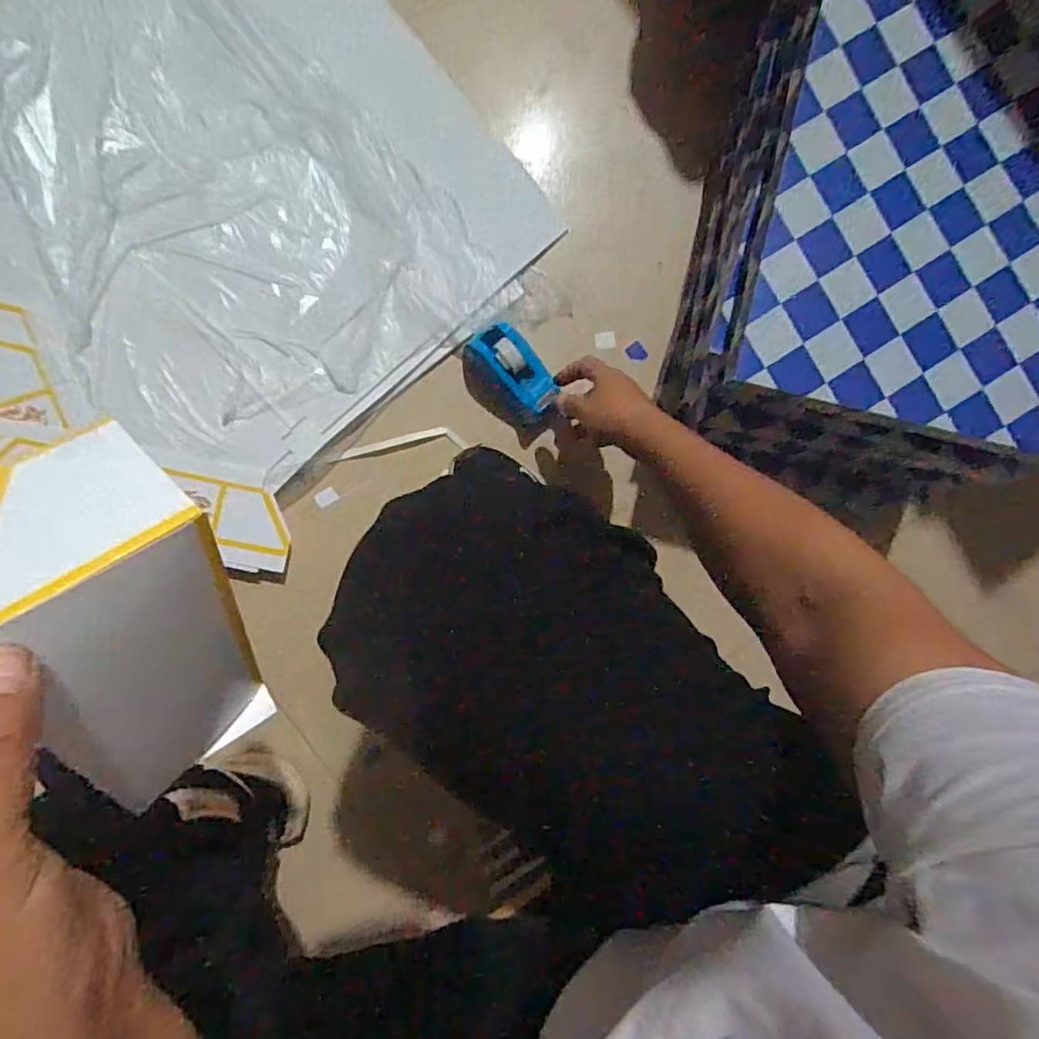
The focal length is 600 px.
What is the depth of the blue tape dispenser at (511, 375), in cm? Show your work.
Endpoints: (474, 334), (542, 426)
Actual size ≈ 12.3 cm
Size in the image = sqrt((542 - 474)^2 + (426 - 334)^2) = 114 px
Distance from the camera = focal length * actual size / size in the image = 600 * 12.3 / 114 = 64.7 cm
